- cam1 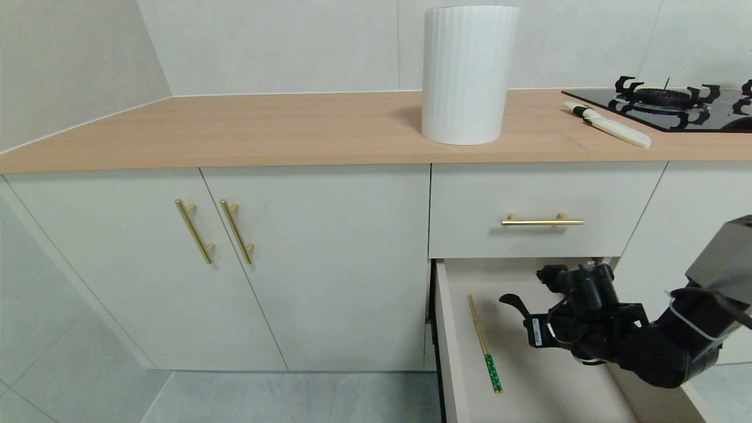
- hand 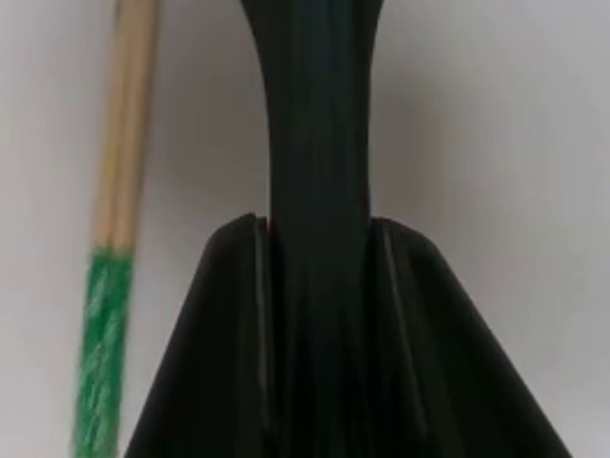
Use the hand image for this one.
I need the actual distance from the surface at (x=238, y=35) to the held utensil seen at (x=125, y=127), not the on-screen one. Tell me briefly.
Looks like 0.047 m.
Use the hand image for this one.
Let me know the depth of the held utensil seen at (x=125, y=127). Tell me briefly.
0.241 m.
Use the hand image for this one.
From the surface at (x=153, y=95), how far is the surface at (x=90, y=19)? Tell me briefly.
Around 0.032 m, point to point.
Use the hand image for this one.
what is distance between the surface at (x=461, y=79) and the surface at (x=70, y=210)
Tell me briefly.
approx 0.133 m
